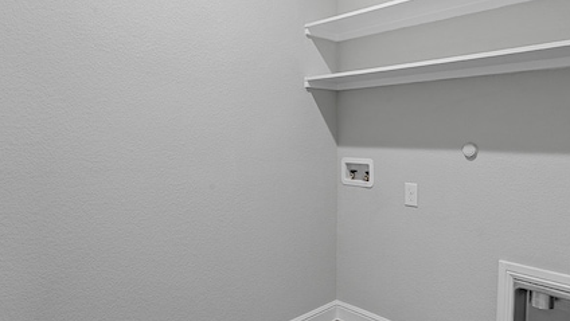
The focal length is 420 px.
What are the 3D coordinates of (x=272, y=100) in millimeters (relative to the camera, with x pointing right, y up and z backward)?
(-61, 310, -2166)

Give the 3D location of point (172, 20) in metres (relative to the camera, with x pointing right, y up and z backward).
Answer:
(-0.47, 0.59, -1.81)

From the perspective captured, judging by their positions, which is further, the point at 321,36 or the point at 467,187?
the point at 321,36

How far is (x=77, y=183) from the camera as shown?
5.21 feet

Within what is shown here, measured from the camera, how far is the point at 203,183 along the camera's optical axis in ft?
6.30

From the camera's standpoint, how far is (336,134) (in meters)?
2.50

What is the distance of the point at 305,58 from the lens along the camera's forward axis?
2.31 metres

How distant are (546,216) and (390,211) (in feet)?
2.53

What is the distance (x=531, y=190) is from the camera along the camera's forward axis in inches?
65.9

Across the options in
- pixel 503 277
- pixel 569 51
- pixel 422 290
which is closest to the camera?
pixel 569 51

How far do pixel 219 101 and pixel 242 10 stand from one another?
1.51 feet

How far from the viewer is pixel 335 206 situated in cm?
251

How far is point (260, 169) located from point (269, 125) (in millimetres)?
234

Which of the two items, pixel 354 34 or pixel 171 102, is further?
pixel 354 34

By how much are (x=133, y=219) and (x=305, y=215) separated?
0.96 meters

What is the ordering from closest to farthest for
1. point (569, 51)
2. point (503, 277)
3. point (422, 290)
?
point (569, 51) → point (503, 277) → point (422, 290)

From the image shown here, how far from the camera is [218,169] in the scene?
197cm

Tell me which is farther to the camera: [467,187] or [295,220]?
[295,220]

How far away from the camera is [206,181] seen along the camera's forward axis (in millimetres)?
1929

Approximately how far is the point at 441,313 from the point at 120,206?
157 centimetres

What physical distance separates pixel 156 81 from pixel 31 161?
0.55m

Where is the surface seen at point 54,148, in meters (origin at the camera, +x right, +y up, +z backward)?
(-0.81, 0.04, -1.54)

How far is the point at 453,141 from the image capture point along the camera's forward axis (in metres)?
1.93
